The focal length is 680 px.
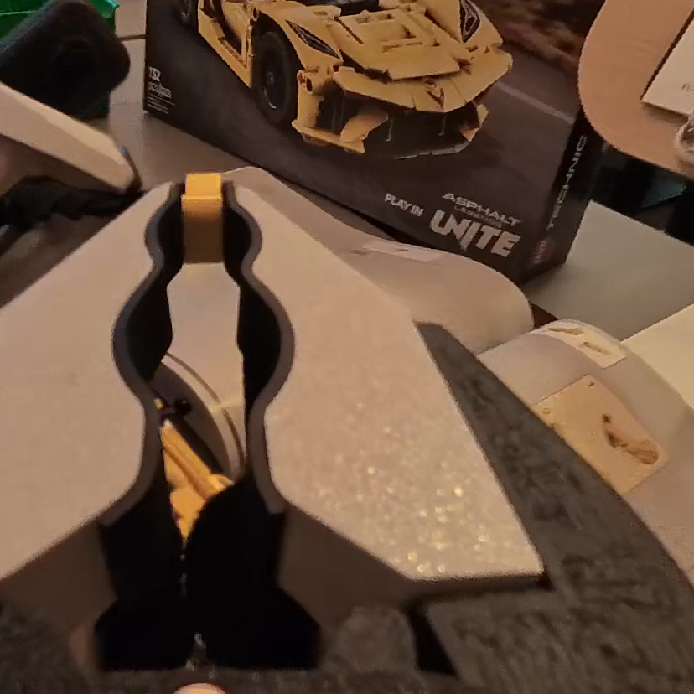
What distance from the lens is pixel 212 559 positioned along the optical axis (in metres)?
0.207

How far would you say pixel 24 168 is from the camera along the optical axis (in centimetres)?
15.7

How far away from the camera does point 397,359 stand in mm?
93

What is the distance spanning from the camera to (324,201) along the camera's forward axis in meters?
0.498

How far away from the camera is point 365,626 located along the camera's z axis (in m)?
0.064

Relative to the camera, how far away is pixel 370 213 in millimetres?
478

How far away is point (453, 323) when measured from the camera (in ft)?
1.157
